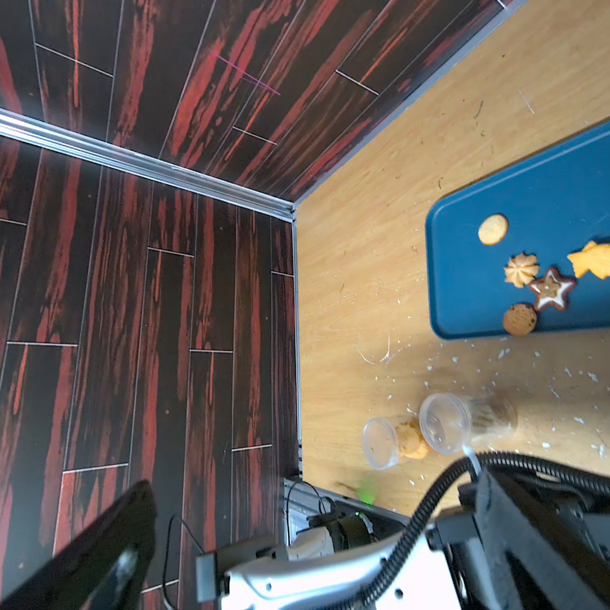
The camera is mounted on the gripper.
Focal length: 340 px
In the left-right direction, how far is the brown star at [553, 286] from the fingers?
Answer:
Right 28.6 cm
Distance the end effector must still advance to draw level with the brown star at [553, 286]?
Answer:
About 31.7 cm
fingertips to the round brown cookie at [519, 316], forward component along the tool axis only?
Answer:
About 32.9 cm
Say whether the round brown cookie at [519, 316] is left of the gripper. Write 1 for yes and 0 for no.
Answer:
0
